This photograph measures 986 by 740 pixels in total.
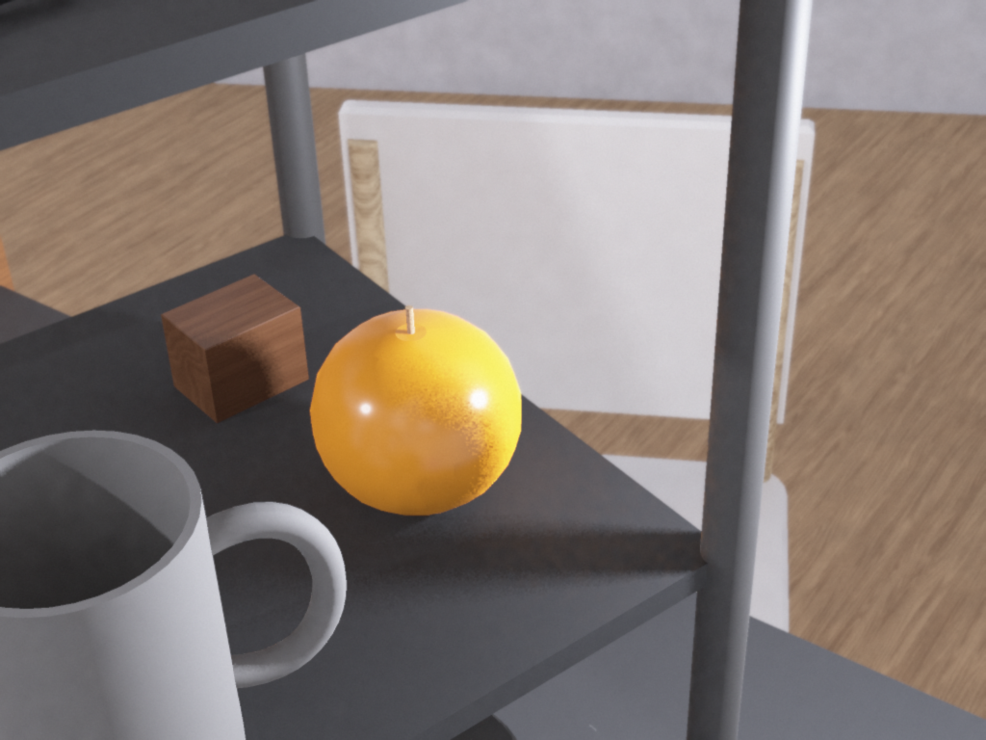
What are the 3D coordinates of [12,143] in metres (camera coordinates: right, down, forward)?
(-0.092, -0.043, 0.294)

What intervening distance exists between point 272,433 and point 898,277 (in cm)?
224.3

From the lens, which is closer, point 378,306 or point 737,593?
point 737,593

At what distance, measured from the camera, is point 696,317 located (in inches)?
57.03

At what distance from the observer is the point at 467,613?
50.7cm

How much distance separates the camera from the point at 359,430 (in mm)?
508

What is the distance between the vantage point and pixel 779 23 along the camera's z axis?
0.404m

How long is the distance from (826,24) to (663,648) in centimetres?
249.1

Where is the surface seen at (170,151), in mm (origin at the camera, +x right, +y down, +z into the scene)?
(-656, -444, 3123)

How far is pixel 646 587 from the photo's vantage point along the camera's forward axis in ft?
1.688

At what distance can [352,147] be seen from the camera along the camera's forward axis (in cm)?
138.1

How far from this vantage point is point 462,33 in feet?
10.573

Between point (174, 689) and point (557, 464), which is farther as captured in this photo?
point (557, 464)

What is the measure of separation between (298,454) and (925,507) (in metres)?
1.764

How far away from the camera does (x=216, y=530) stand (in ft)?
1.379

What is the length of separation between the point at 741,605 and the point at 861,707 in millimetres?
294

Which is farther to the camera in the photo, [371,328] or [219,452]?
[219,452]
